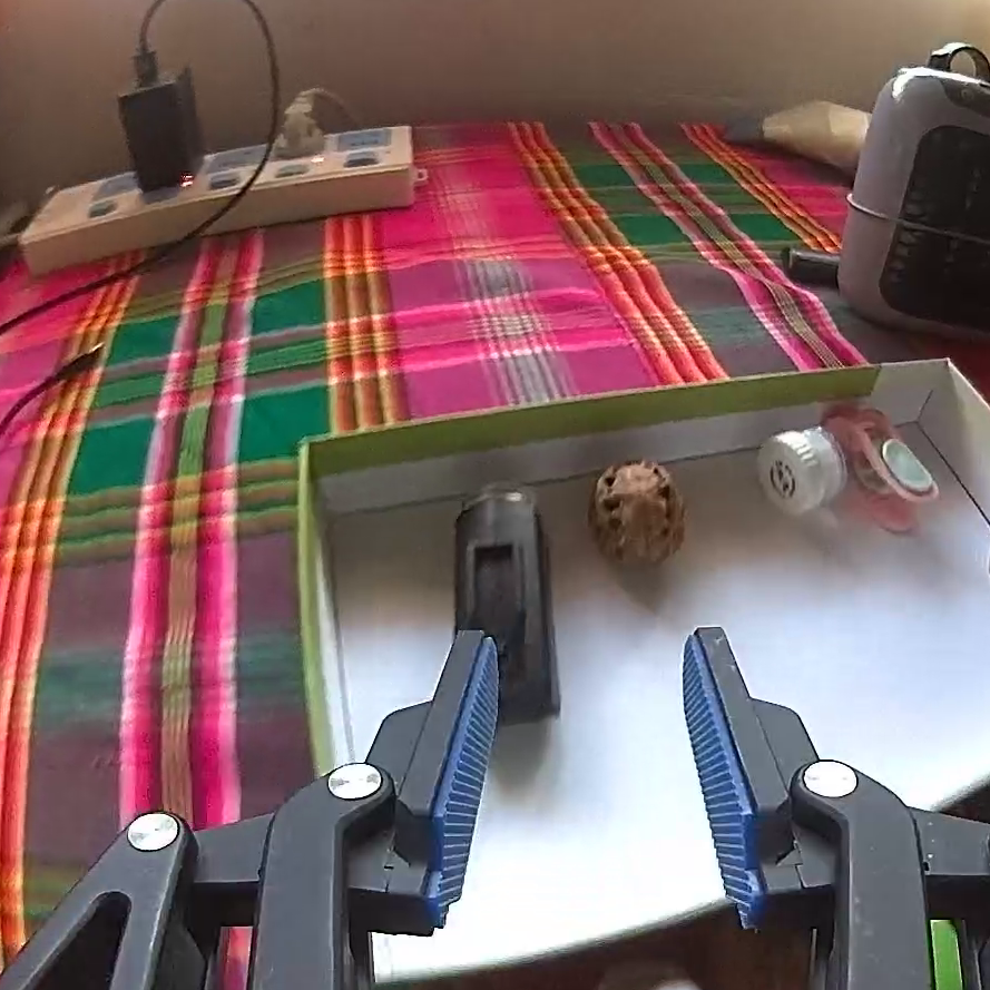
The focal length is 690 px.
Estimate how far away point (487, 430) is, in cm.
20.6
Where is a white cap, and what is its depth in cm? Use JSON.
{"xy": [800, 470], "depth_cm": 21.6}
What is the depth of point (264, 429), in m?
0.24
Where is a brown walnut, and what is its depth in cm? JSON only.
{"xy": [638, 511], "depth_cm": 19.6}
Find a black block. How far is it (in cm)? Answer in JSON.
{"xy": [505, 598], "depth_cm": 17.6}
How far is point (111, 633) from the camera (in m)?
0.18
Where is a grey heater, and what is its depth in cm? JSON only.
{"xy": [961, 219], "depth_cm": 26.6}
